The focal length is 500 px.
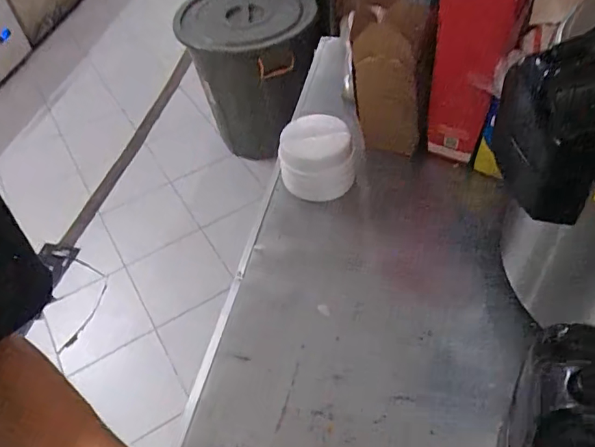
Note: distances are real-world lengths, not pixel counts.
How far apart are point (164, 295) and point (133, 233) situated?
1.046 feet

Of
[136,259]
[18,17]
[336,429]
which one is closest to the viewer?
[336,429]

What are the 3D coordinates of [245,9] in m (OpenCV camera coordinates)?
(-0.172, -0.704, 1.651)

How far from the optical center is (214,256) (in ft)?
6.087

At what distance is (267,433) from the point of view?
619 mm

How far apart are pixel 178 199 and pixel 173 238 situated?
185mm

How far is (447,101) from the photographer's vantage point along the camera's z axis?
3.410 ft

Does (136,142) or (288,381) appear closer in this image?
(288,381)

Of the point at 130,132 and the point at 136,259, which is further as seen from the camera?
the point at 130,132

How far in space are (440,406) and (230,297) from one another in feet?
3.592

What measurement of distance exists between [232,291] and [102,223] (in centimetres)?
63.4

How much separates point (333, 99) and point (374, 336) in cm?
55.0

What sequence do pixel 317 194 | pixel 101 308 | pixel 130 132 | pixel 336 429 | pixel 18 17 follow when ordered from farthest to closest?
pixel 18 17
pixel 130 132
pixel 101 308
pixel 317 194
pixel 336 429

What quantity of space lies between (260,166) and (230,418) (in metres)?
1.462

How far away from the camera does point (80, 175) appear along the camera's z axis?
222.7 cm

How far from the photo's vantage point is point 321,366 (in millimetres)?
672

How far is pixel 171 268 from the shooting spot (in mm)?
1826

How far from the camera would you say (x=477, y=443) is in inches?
23.05

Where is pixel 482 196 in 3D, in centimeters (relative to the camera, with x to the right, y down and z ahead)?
(30.9, -4.5, 83.9)

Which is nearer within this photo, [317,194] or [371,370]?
[371,370]

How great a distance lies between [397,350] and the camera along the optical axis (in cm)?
68.3

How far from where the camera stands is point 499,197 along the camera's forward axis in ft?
2.571

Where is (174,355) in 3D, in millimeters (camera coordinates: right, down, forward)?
(-396, 425, 1614)
